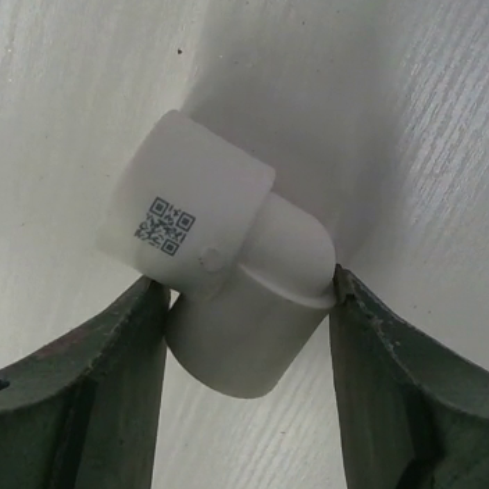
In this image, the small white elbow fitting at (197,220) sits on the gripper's left.
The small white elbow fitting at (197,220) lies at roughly 110 millimetres from the camera.
